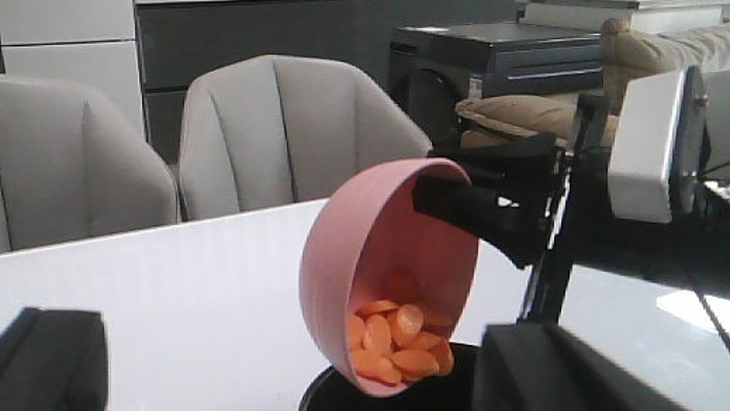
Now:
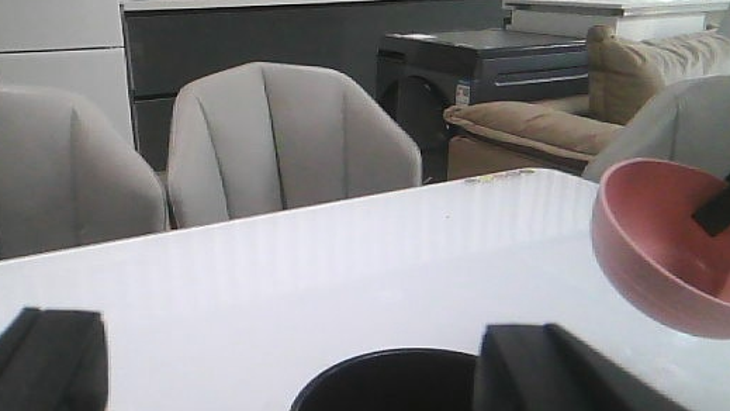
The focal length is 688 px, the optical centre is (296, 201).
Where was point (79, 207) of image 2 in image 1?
[91, 199]
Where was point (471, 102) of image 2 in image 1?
[484, 95]
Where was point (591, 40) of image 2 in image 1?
[606, 33]
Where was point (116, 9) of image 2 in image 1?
[128, 2]
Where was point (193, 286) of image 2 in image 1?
[203, 278]
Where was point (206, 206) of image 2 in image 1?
[217, 198]
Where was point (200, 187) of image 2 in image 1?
[211, 180]
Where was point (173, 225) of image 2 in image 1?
[184, 217]
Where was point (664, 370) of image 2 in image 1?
[676, 366]
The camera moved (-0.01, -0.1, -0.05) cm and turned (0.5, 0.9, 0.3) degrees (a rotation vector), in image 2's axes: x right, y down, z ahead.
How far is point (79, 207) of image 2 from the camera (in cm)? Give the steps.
In image 1: (91, 199)
Lens distortion: small
With the camera's turn undone = (91, 199) rotated by (-0.5, -0.9, -0.3) degrees = (79, 206)
Shift in y = 206 − 207 = -1 px, too small to triangulate
Estimated depth ≈ 111.7 cm
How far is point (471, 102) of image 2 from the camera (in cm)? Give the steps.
In image 1: (484, 95)
Lens distortion: small
With the camera's turn undone = (484, 95) rotated by (-0.5, -0.9, -0.3) degrees = (472, 101)
Shift in x = 472 − 471 = 1 px, too small to triangulate
Estimated depth ≈ 208.9 cm
